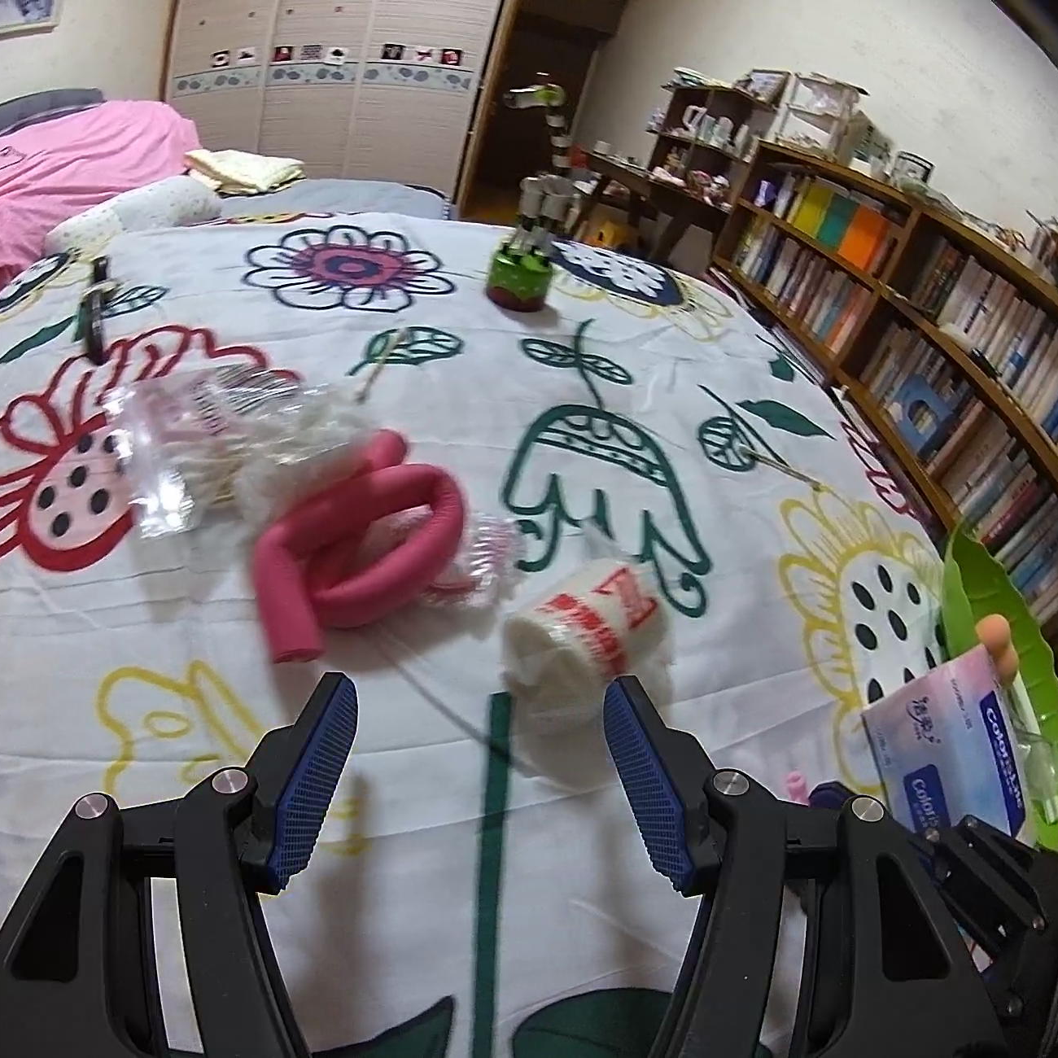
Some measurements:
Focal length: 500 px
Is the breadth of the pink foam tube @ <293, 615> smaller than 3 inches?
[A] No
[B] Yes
[B]
